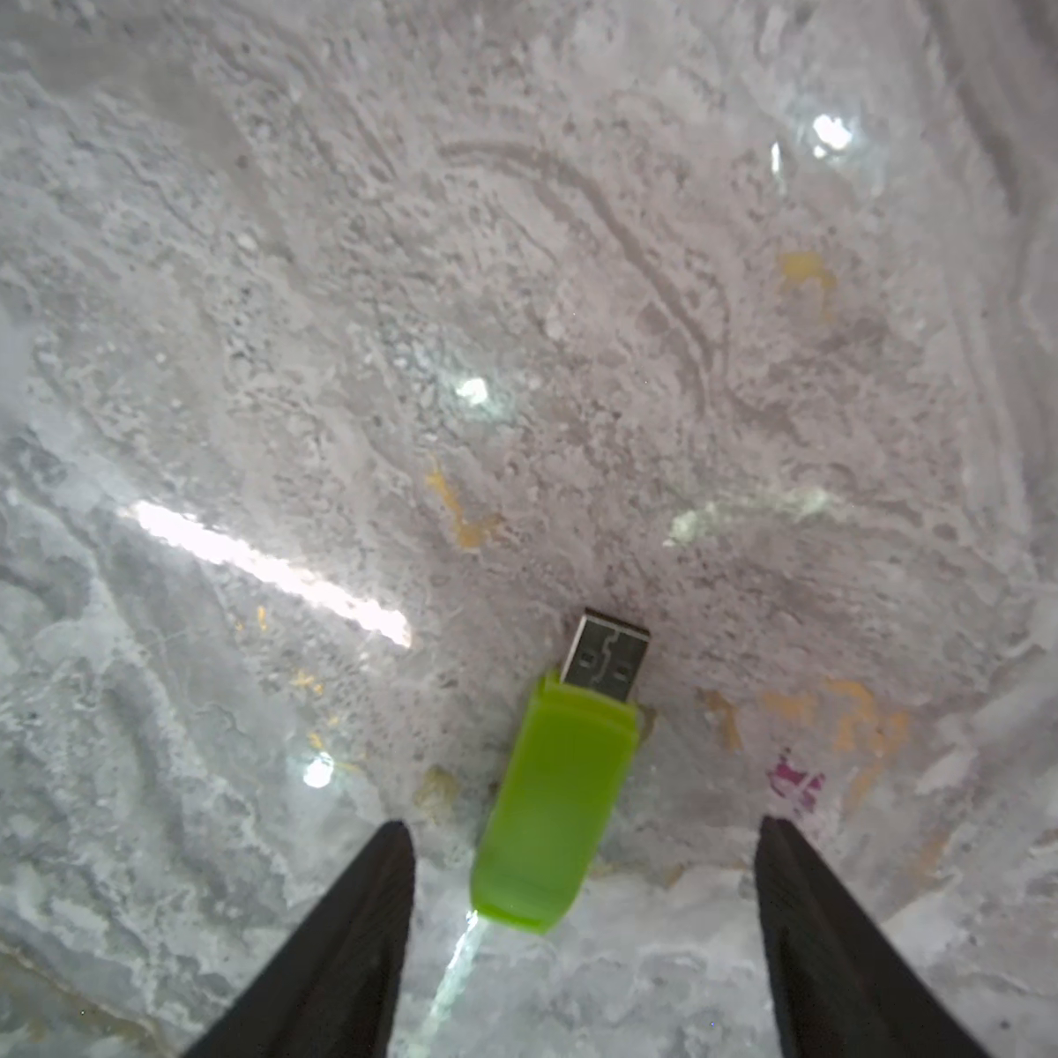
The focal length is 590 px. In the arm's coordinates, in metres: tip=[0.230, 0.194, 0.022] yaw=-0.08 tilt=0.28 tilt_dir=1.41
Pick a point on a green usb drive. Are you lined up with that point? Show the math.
Green usb drive: pixel (558, 804)
Spot straight below the gripper: (582, 838)
Gap right in the image: about -0.003 m
Gap up in the image: about 0.006 m
Image right, in the arm's axes = (cos(yaw), sin(yaw)) = (cos(-0.08), sin(-0.08)) = (0.997, -0.080)
Image up, in the arm's axes = (-sin(yaw), cos(yaw)) = (0.080, 0.997)
Move = gap right * image right + gap up * image up = -0.003 * (0.997, -0.080) + 0.006 * (0.080, 0.997) = (-0.003, 0.006) m
New position = tip + move = (0.230, 0.194) + (-0.003, 0.006) = (0.227, 0.200) m
Distance to move = sqrt((-0.003)^2 + 0.006^2) = 0.007 m
Lined up (within 0.02 m)? 0.007 < 0.02, so yes
